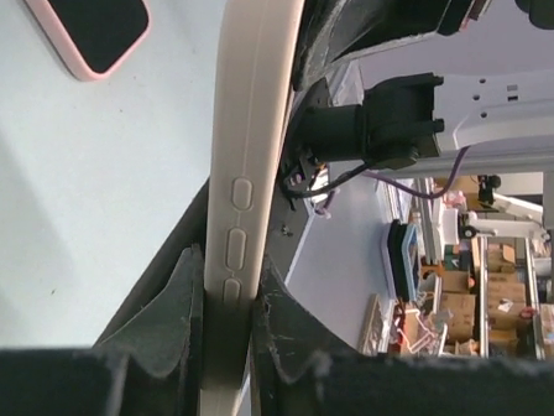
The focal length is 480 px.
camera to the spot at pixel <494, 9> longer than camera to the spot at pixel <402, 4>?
yes
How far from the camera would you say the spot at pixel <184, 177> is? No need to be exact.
35 centimeters
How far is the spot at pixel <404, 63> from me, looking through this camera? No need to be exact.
80 centimeters
